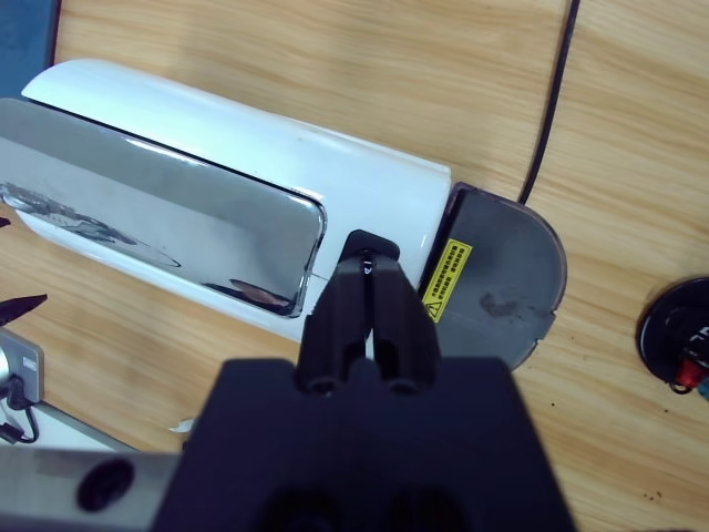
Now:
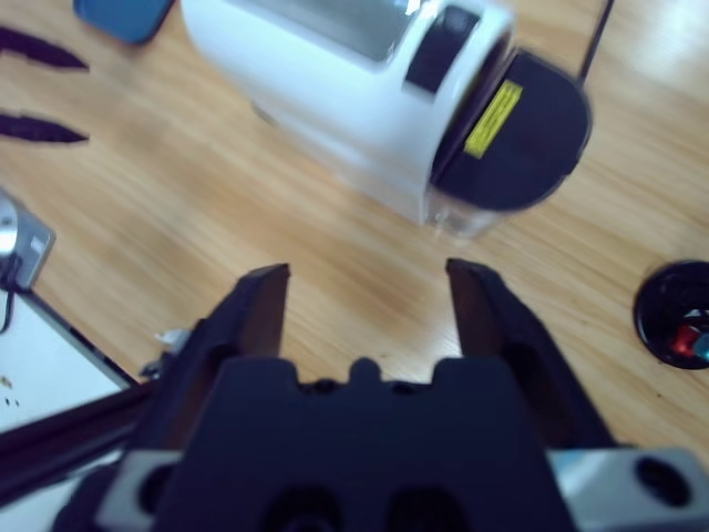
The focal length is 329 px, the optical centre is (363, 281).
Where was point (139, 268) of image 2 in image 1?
[131, 369]
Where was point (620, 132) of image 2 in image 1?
[608, 141]
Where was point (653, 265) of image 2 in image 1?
[655, 288]
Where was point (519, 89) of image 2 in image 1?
[468, 248]
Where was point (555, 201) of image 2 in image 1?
hidden
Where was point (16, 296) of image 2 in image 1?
[32, 408]
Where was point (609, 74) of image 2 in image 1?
[589, 68]
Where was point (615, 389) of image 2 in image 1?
[622, 412]
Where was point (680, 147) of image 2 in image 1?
[682, 147]
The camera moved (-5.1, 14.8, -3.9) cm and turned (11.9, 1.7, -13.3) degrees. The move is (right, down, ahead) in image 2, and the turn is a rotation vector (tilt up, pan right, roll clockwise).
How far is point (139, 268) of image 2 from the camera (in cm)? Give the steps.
Match in image 1: (131, 369)
Lens distortion: small
Corrected for the turn = (131, 369) rotated by (-11.9, -1.7, 13.3) degrees = (77, 386)
Parallax in y = 386 - 268 = 118 px
Pixels from centre = 386 - 281 = 105 px
Depth = (focal length * move down - pixels from centre * move ahead) / parallax = (329 * 14.8 - 105 * (-3.9)) / 118 = (4869.2 - (-409.5)) / 118 = 5278.7 / 118 = 44.7 cm
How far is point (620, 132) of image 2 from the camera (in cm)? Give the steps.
Match in image 1: (608, 141)
Lens distortion: small
Corrected for the turn = (608, 141) rotated by (-11.9, -1.7, 13.3) degrees = (599, 271)
Parallax in y = 271 - 132 = 139 px
Pixels from centre = 271 - 281 = -10 px
Depth = (focal length * move down - pixels from centre * move ahead) / parallax = (329 * 14.8 - (-10) * (-3.9)) / 139 = (4869.2 - 39) / 139 = 4830.2 / 139 = 34.7 cm
